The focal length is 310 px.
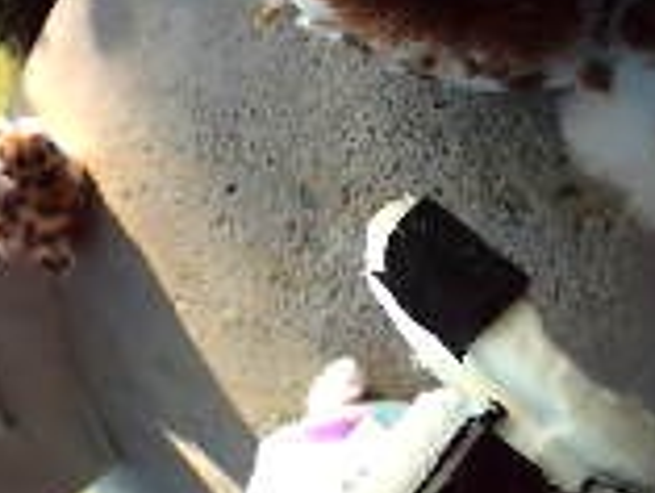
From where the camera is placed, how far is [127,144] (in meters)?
0.151

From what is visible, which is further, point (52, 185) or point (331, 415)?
point (52, 185)

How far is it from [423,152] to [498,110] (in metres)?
0.026

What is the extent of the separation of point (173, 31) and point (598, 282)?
0.654 ft

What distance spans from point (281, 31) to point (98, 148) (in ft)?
0.453

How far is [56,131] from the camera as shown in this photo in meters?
0.187

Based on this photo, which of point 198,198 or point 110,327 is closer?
point 198,198

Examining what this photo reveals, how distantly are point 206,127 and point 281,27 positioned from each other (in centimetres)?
5.2

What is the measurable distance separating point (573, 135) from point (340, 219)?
0.263 feet

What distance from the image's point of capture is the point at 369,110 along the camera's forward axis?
100mm

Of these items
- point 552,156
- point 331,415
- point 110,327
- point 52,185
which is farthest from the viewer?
point 110,327

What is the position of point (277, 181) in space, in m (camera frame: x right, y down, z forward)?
(-0.019, -0.025, 0.119)

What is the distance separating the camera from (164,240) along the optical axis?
0.151 metres

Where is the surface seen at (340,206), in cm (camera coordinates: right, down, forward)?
(0.4, -1.4, 11.1)

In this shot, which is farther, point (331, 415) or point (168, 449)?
point (168, 449)

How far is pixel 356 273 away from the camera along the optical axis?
0.114m

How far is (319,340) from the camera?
0.415 ft

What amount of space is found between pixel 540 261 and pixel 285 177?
0.300ft

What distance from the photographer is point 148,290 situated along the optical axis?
0.544ft

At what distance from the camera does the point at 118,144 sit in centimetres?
15.4

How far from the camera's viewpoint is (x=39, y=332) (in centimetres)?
21.6

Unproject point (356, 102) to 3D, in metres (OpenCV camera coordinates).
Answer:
(0.010, -0.048, 0.101)

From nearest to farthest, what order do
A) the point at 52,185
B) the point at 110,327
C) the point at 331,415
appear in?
the point at 331,415
the point at 52,185
the point at 110,327
